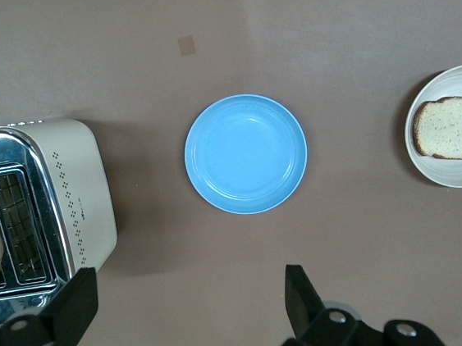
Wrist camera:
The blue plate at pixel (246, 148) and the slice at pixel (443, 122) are 319 mm apart.
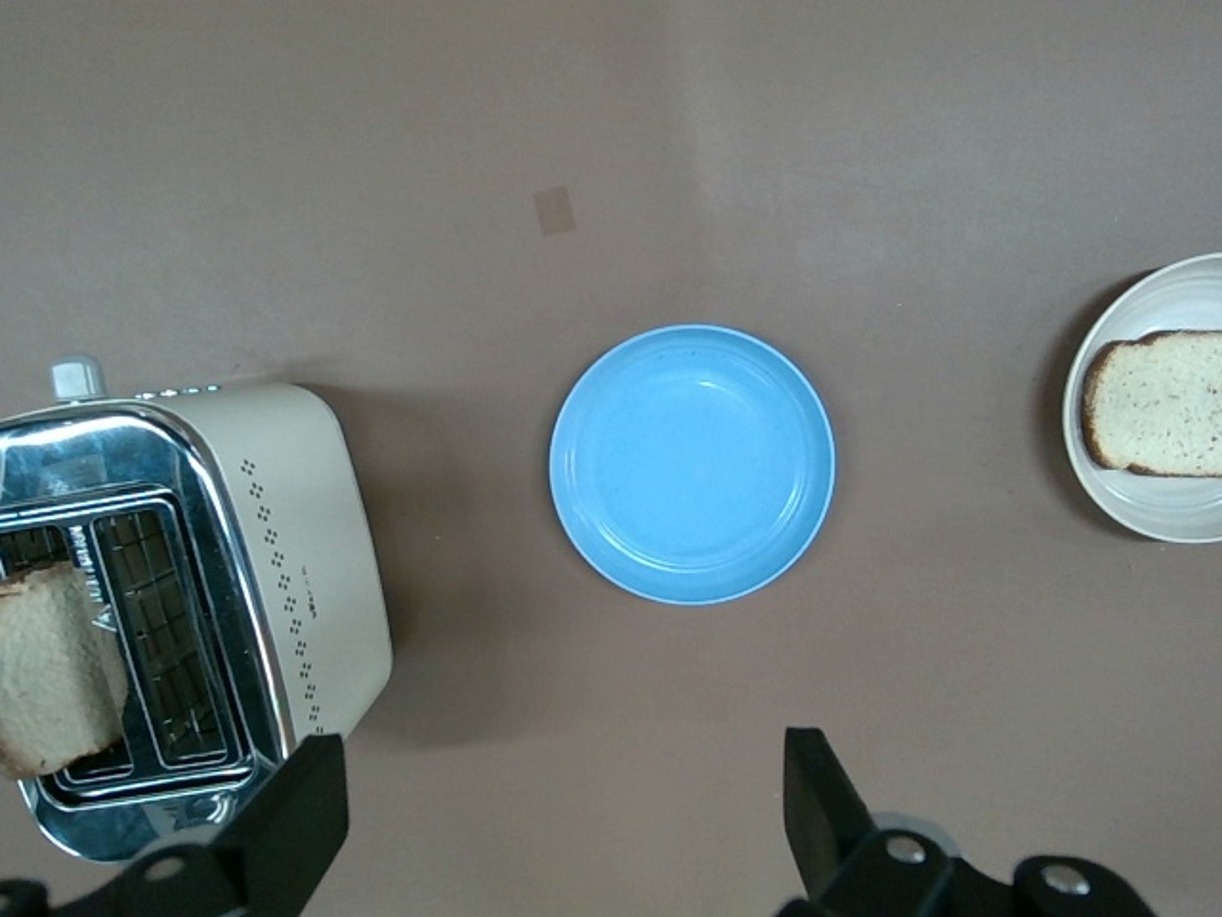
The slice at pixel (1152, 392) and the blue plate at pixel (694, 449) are 318 mm apart.
